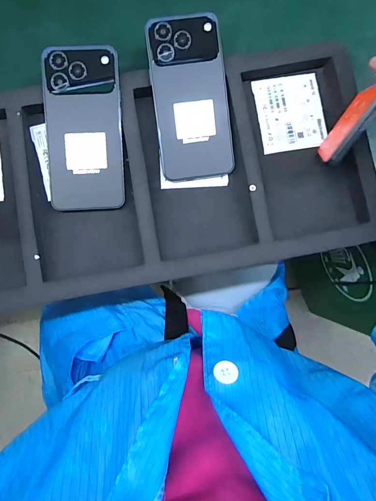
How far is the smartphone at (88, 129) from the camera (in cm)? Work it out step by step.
Edges: (79, 45), (87, 211)
Actual span across the line of sight ≈ 16.8 cm
Apparent span = sqrt((87 - 79)^2 + (211 - 45)^2) = 166 px
Focal length ≈ 320 px
Distance = focal length * actual span / apparent span = 320 * 16.8 / 166 = 32.4 cm
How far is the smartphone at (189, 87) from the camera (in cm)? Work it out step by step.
Edges: (180, 16), (200, 180)
Actual span across the line of sight ≈ 17.1 cm
Apparent span = sqrt((200 - 180)^2 + (180 - 16)^2) = 165 px
Distance = focal length * actual span / apparent span = 320 * 17.1 / 165 = 33.2 cm
